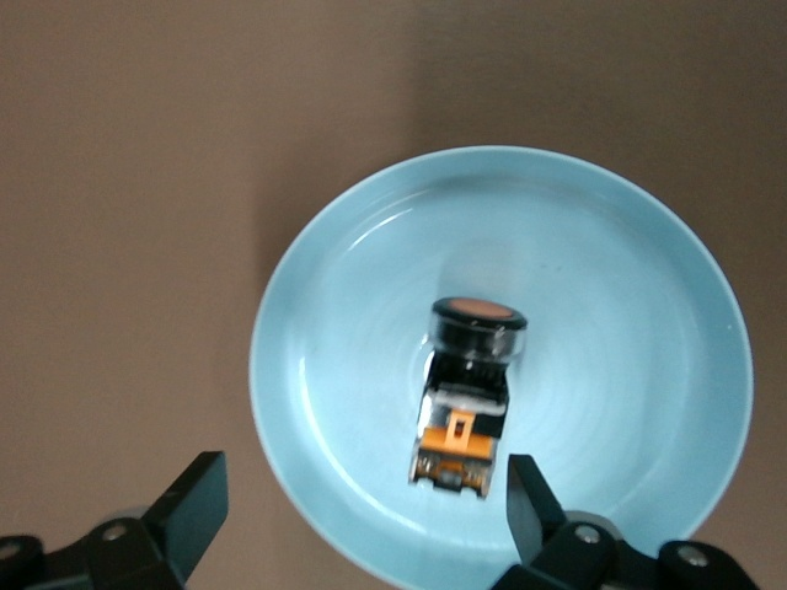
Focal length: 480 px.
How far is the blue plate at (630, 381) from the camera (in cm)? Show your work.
Physical size ≈ 18.3 cm
Edge pixels: (253, 412), (739, 313)
Size in pixels = √((739 − 253)² + (412 − 313)²) = 496 px
Depth = focal length × physical size / size in pixels = 480 × 18.3 / 496 = 17.7 cm
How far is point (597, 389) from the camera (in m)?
0.184
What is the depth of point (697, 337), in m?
0.172
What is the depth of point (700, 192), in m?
0.171
